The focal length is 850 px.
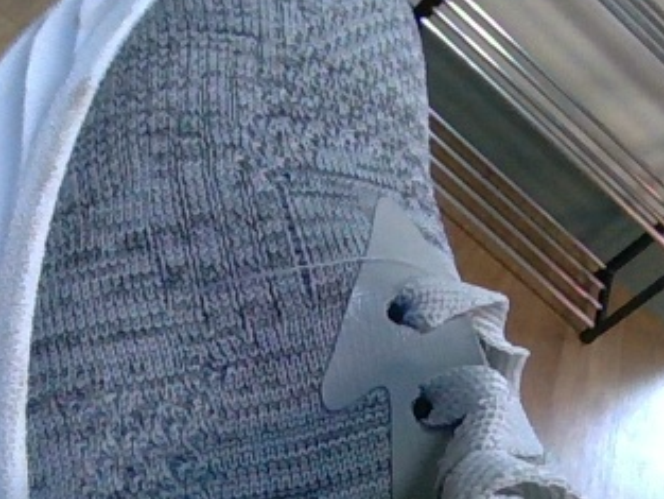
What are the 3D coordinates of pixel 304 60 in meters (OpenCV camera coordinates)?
(-0.005, -0.033, 0.156)

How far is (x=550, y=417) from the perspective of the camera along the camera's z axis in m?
1.064

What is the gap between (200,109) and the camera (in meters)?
0.142

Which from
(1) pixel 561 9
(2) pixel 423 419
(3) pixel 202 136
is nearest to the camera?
(2) pixel 423 419

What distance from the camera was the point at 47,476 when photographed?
0.105m

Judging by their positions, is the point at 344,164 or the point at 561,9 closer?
the point at 344,164

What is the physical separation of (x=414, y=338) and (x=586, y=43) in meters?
0.951

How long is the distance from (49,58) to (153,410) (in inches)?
2.25

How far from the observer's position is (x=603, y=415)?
3.732ft

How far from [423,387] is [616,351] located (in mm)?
1209

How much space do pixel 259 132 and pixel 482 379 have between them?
63 mm

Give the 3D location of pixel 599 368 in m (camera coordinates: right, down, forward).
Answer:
(0.384, 0.171, 1.191)

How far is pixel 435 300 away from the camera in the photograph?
0.122 meters

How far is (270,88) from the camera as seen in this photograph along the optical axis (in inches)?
5.89

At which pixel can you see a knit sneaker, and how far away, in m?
(198, 385), 0.116 m

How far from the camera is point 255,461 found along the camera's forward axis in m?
0.108

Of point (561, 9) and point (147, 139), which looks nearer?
point (147, 139)

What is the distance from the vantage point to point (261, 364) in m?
0.120
